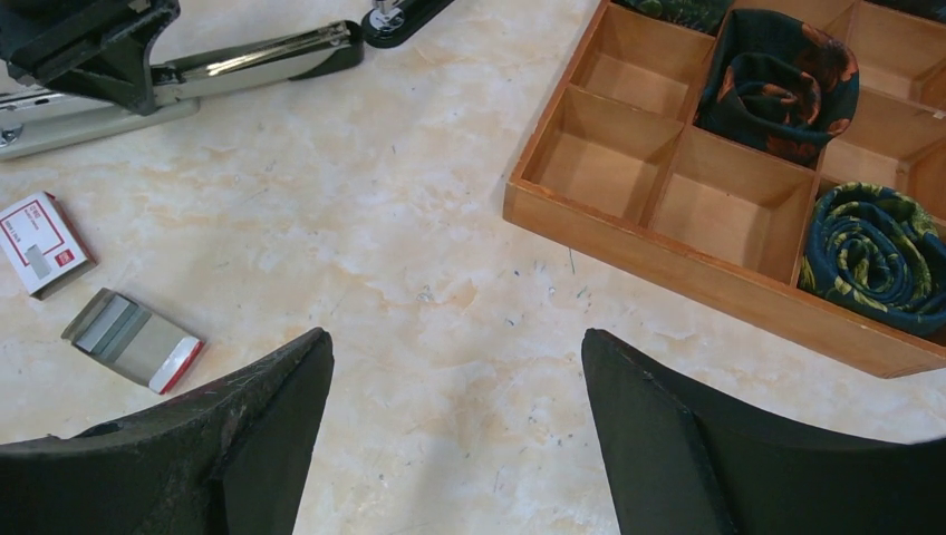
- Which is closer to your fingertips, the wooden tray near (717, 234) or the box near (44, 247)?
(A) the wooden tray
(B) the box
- A
